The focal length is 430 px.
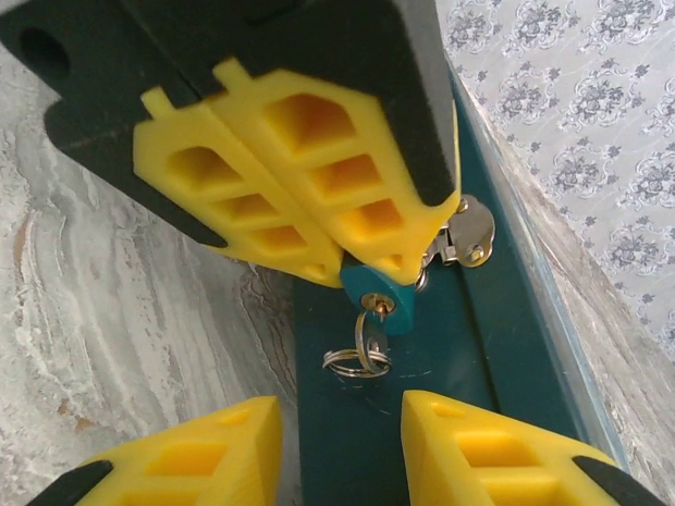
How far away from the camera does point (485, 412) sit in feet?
0.259

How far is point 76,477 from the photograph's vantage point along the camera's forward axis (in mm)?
61

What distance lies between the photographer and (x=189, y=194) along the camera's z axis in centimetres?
7.0

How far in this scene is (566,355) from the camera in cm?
9.4

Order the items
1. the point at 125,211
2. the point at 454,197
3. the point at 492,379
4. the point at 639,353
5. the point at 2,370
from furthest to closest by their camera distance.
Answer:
the point at 639,353, the point at 125,211, the point at 2,370, the point at 492,379, the point at 454,197

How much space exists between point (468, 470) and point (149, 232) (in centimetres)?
15.3

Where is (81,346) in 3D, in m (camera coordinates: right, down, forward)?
(-0.084, 0.031, 0.138)

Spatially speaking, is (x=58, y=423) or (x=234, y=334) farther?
(x=234, y=334)

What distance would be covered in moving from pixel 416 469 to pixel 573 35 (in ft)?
1.833

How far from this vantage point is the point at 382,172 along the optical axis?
64mm

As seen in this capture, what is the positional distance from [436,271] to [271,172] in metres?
0.065

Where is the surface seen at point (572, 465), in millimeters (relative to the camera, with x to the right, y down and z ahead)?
(34, 31, 61)

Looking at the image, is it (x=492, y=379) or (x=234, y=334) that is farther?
(x=234, y=334)

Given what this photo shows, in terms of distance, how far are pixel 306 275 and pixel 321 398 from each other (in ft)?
0.142

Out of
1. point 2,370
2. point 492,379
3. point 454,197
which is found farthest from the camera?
point 2,370

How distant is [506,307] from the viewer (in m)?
0.101

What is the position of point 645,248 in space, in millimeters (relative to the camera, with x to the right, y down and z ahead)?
(368, -5, 504)

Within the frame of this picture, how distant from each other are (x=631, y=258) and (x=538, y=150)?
0.570 ft

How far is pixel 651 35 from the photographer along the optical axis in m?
0.444

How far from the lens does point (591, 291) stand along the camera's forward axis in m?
0.453

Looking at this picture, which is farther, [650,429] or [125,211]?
[650,429]

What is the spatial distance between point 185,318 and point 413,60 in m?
0.144

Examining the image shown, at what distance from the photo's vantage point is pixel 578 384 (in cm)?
9.1
